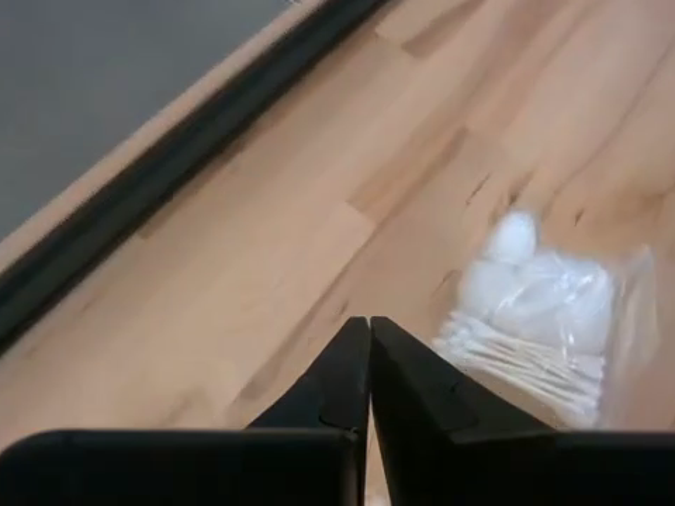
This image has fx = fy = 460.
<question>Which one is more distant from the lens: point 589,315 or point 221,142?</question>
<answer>Point 221,142.</answer>
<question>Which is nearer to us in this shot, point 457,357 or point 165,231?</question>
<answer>Point 457,357.</answer>
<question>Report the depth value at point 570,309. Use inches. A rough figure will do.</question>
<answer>8 inches.</answer>
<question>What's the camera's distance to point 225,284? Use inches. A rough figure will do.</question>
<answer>9 inches.</answer>
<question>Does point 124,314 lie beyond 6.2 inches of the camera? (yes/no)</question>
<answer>Yes.</answer>
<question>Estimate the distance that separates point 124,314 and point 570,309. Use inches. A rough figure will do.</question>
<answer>8 inches.</answer>
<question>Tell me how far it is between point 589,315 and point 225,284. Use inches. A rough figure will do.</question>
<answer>7 inches.</answer>
